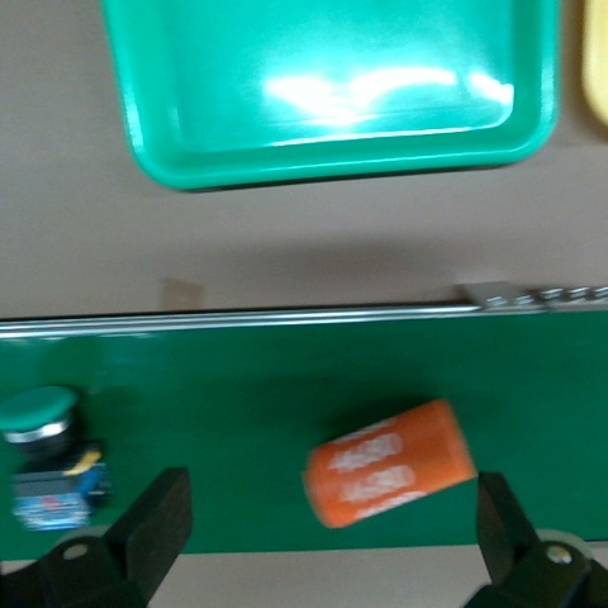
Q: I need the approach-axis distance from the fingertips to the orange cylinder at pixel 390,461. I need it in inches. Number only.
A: 2.8
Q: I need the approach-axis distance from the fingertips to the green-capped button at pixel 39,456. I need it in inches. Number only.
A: 3.6
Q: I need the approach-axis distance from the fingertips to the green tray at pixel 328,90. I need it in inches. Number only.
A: 6.3
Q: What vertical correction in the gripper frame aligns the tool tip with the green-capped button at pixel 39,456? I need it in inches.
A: 1.2 down
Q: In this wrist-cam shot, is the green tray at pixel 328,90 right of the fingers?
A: No.
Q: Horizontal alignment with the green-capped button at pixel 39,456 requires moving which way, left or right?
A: left
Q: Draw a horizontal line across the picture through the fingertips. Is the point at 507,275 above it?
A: Yes.
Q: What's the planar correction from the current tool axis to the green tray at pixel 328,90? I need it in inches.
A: 0.5 left; 6.9 up
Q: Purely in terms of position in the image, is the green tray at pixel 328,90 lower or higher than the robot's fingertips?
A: Higher.
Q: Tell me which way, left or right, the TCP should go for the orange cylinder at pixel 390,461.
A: right
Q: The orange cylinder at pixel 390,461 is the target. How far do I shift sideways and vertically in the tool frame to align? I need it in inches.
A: 0.8 right; 1.0 down
